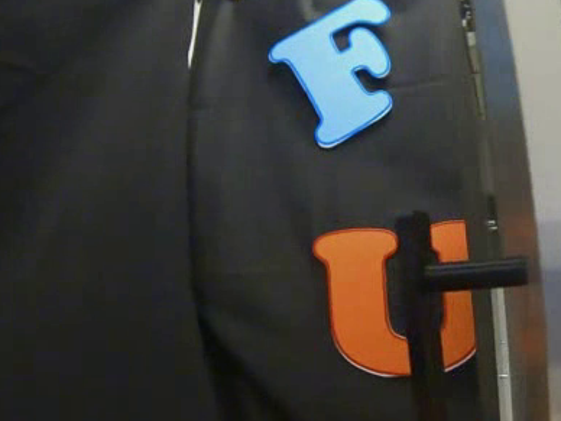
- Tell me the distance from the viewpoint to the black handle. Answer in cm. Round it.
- Around 12 centimeters
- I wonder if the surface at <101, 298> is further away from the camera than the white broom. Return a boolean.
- Not in this picture
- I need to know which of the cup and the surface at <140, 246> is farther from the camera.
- No cup in this image
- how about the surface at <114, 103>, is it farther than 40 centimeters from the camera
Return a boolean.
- True
